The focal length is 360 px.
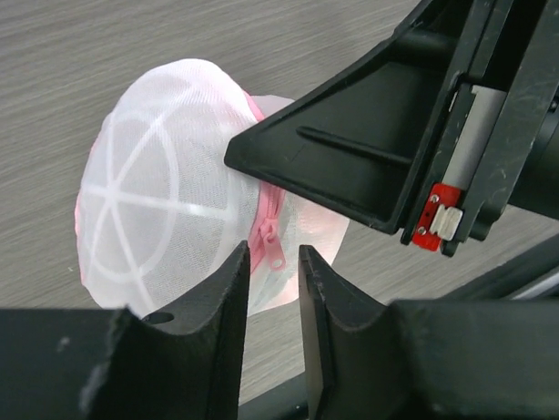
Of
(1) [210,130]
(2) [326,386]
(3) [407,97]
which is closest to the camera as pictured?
(2) [326,386]

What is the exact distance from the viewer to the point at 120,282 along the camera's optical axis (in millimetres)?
188

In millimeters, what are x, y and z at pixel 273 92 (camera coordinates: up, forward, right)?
(118, 358, -6)

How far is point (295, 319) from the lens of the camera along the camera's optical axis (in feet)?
1.111

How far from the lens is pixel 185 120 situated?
0.554 ft

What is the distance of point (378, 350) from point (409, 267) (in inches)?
13.43

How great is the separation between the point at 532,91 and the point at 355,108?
0.180 feet

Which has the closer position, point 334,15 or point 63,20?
point 63,20

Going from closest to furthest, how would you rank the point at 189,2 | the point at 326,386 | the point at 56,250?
1. the point at 326,386
2. the point at 56,250
3. the point at 189,2

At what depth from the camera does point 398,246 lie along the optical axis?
0.362 metres

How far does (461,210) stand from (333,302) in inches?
1.79

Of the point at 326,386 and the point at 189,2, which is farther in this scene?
the point at 189,2

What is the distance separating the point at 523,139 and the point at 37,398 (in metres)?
0.108

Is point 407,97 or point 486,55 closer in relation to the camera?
point 486,55

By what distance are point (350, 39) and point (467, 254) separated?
260 millimetres

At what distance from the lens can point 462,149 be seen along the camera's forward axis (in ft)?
0.331

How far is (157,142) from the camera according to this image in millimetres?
174

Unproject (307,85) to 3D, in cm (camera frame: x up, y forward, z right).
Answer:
(12.7, 36.3, 2.8)

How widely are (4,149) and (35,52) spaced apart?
9.4cm

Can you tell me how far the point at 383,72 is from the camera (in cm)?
12.5

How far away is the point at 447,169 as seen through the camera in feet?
0.338

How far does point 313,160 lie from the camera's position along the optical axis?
0.136 meters

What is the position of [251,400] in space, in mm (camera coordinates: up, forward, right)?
(-175, 326, -25)
